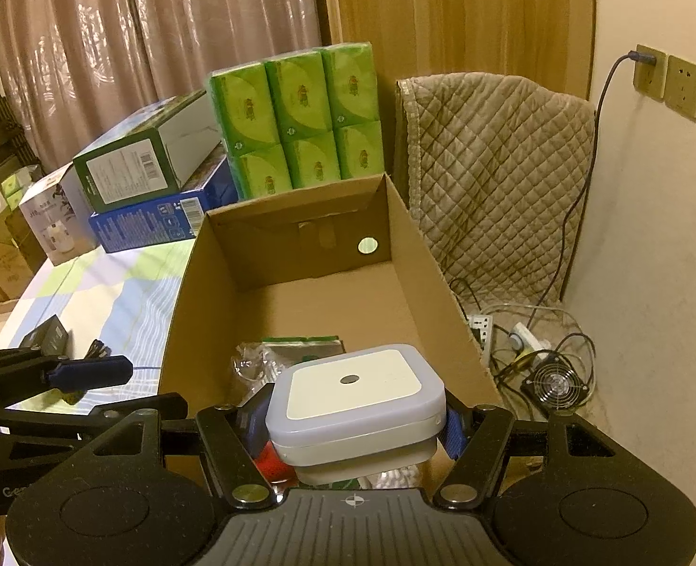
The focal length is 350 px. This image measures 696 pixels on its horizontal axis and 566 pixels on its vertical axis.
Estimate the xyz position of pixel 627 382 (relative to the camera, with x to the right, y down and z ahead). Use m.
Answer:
(0.552, 0.184, 0.517)

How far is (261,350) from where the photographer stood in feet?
1.08

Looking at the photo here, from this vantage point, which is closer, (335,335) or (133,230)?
(335,335)

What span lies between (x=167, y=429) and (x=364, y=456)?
2.30 inches

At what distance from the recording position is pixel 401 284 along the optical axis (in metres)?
0.43

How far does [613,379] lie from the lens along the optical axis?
22.42 inches

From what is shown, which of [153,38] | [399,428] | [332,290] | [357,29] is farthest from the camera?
[153,38]

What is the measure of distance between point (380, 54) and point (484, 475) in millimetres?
651

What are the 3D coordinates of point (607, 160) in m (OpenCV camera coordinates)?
(0.516, -0.257, 0.541)

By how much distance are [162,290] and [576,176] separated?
2.615 ft

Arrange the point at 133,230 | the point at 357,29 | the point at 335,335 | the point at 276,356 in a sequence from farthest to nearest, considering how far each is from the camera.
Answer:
the point at 133,230
the point at 357,29
the point at 335,335
the point at 276,356

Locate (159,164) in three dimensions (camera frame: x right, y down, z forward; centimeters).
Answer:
(-29.9, -19.2, 48.6)

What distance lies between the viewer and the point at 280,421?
9.9 centimetres

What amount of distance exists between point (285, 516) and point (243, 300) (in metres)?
0.42

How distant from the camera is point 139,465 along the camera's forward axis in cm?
5.6

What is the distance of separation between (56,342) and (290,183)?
1.477 feet

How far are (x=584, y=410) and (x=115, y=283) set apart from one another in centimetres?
92.5

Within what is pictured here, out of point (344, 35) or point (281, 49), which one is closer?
point (344, 35)

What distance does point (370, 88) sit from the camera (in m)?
0.50

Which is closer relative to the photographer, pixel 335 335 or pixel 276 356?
pixel 276 356

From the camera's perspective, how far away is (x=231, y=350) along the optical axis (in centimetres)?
37.6

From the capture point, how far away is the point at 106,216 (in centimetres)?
54.4

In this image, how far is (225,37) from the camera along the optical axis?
1160 mm
